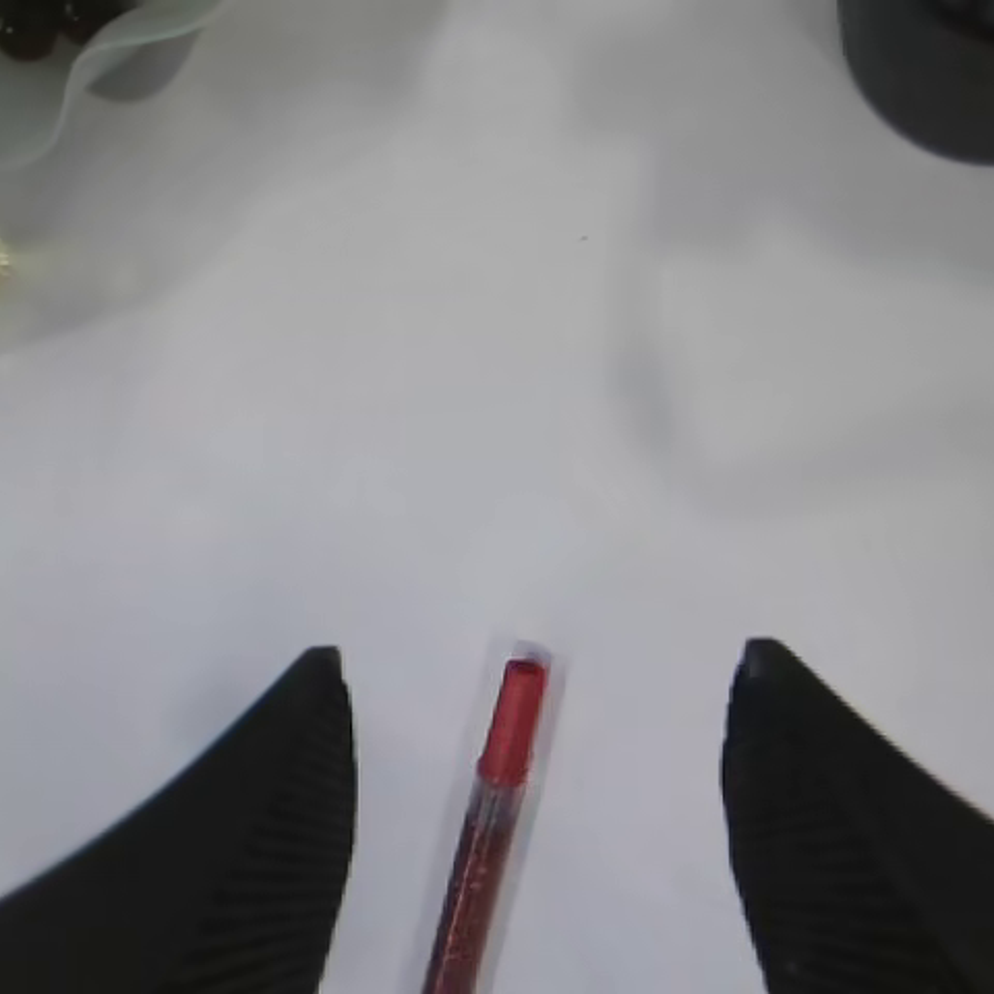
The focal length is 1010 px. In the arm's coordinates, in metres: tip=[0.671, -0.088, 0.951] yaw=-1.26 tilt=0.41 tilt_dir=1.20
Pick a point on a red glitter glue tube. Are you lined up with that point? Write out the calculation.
Red glitter glue tube: at (504, 765)
Where the gripper would land: (712, 459)
Gap right in the picture ~ -0.053 m
Gap up in the picture ~ -0.085 m
Picture right, in the arm's axes = (cos(yaw), sin(yaw)) = (cos(-1.26), sin(-1.26)) = (0.306, -0.952)
Picture up, in the arm's axes = (-sin(yaw), cos(yaw)) = (0.952, 0.306)
Move = gap right * picture right + gap up * picture up = -0.053 * (0.306, -0.952) + (-0.085) * (0.952, 0.306) = (-0.097, 0.024) m
New position = tip + move = (0.671, -0.088) + (-0.097, 0.024) = (0.574, -0.064) m
Distance to move = sqrt((-0.097)**2 + 0.024**2) = 0.100 m
Lined up (within 0.02 m)? 0.100 >= 0.02, so no
